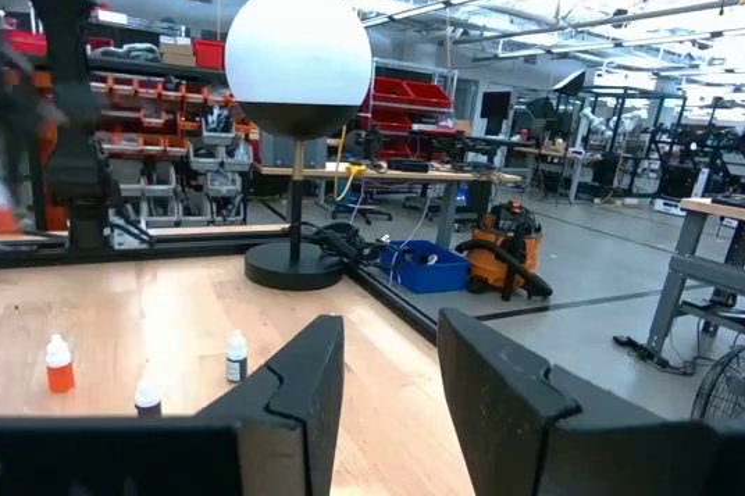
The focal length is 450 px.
In the plane normal to the approach direction, the tool must move to align with the orange bottle at (60,366) by 258 millimeters left and 173 millimeters down.
The remaining forward travel before the fingers are even with the orange bottle at (60,366) is 225 millimeters.
